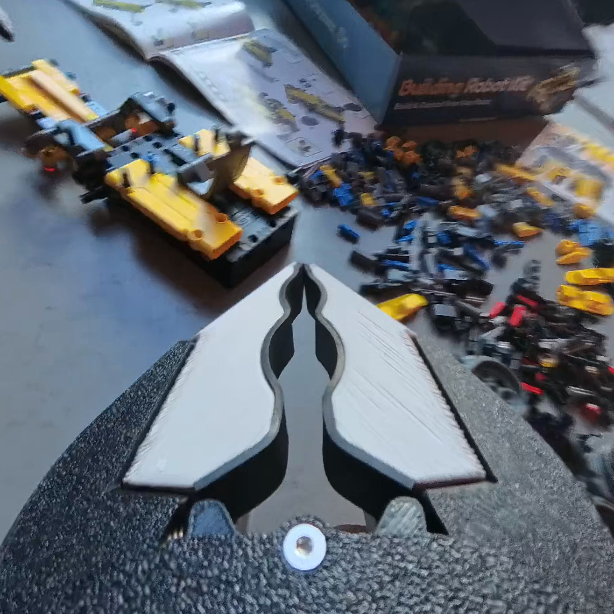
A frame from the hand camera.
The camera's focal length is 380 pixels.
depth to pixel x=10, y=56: 29.1cm
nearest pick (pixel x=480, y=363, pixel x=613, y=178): pixel x=480, y=363
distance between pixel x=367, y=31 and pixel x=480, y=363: 28.7cm
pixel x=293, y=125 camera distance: 30.6cm
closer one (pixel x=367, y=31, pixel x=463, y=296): pixel x=463, y=296
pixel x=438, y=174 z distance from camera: 30.0cm
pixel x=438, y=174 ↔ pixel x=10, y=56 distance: 34.5cm
